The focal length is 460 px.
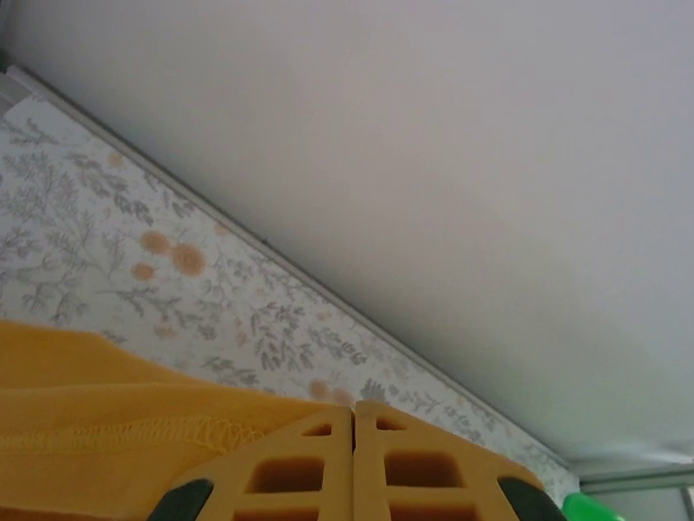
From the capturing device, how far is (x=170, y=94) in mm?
508

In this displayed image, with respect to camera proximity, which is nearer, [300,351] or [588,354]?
[300,351]

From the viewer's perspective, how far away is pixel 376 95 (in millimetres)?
465

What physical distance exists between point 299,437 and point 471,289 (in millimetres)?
597

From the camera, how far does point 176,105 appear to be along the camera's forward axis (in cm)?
51.8

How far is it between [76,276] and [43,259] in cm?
3.1

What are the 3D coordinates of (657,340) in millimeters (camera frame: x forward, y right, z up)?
(651, 441, -113)

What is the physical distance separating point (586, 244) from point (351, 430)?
55.3 centimetres

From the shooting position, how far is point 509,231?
55.8 cm

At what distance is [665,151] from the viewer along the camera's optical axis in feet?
1.482

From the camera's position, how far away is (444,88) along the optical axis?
1.463 feet

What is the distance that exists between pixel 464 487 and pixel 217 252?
1.711ft

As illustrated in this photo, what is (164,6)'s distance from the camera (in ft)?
1.447

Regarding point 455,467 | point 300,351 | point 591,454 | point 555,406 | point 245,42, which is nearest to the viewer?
point 455,467

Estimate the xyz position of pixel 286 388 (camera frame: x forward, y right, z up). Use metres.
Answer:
(0.542, -0.072, -0.150)

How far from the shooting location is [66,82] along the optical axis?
521 mm

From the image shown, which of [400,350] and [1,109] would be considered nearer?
[1,109]

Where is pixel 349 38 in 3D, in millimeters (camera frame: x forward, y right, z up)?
(429, 2, 209)

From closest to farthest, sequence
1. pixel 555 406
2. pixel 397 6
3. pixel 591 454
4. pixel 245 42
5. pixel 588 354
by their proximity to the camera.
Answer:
pixel 397 6, pixel 245 42, pixel 588 354, pixel 555 406, pixel 591 454

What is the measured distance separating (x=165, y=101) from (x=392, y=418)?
52.5 cm

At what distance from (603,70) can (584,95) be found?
25 mm

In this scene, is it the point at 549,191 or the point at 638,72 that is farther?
the point at 549,191

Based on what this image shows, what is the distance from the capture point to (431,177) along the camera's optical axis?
0.523 metres
